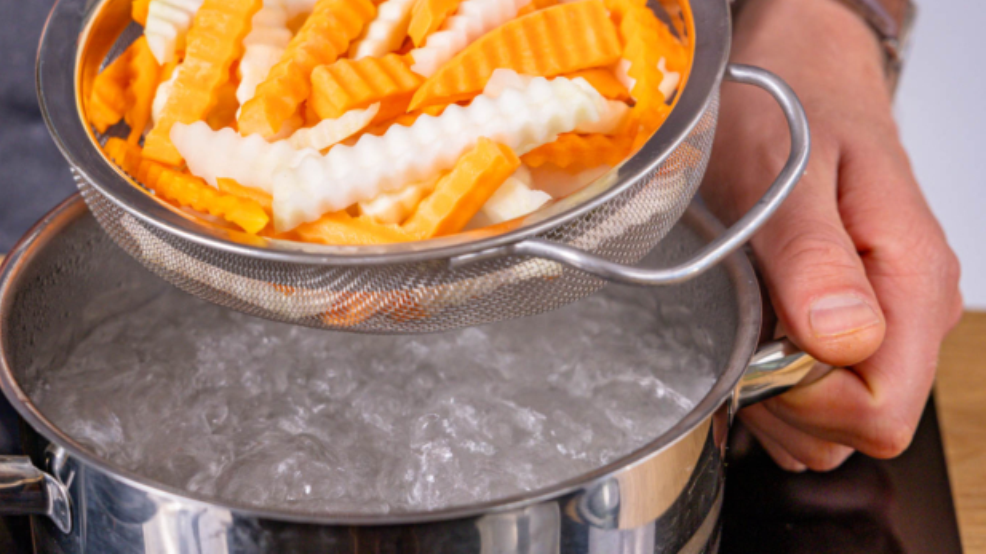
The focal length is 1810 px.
Can you tell whether the crinkle-cut vegetable stick at pixel column 430, row 146 is broader than 3.8 cm?
No.
Across, is the orange carrot stick at pixel column 528, row 50 bigger than 3 cm?
No.
What's the biggest dimension of the crinkle-cut vegetable stick at pixel column 430, row 146? I need it in cm. Round it.
Roughly 9 cm.
Longest visible extent of the orange carrot stick at pixel column 528, row 50? I need it in cm. Round it.
Roughly 6 cm.
